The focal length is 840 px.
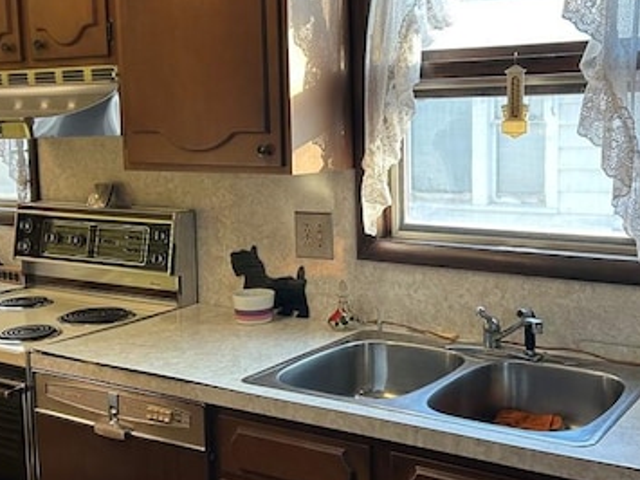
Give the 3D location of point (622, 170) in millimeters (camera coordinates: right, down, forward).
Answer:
(707, -162, 1924)

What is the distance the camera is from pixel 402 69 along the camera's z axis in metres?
2.27

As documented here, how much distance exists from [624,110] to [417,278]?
0.75 m

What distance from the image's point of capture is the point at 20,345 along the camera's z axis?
2372 mm

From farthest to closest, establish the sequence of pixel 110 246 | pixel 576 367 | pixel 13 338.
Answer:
pixel 110 246 → pixel 13 338 → pixel 576 367

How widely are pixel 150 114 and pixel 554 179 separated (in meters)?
1.14

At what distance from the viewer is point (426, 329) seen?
7.76ft

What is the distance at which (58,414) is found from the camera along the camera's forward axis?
2.30 metres

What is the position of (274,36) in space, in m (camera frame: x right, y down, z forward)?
(-0.11, -0.52, 2.16)

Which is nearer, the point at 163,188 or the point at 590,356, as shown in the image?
the point at 590,356

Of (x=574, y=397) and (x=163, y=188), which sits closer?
(x=574, y=397)

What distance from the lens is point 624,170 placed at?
6.31 feet

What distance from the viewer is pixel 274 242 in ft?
8.72

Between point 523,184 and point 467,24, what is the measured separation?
463 mm

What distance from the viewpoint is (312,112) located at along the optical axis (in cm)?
227

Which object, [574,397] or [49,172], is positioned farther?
[49,172]

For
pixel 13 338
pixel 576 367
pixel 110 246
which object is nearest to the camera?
pixel 576 367

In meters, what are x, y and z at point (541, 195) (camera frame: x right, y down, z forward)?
(0.60, -0.12, 2.23)

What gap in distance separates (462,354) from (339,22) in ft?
3.20

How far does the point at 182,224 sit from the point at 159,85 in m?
0.55

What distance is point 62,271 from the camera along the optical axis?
3097 mm

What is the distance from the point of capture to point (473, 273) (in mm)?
2267

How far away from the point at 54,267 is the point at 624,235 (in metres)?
2.01
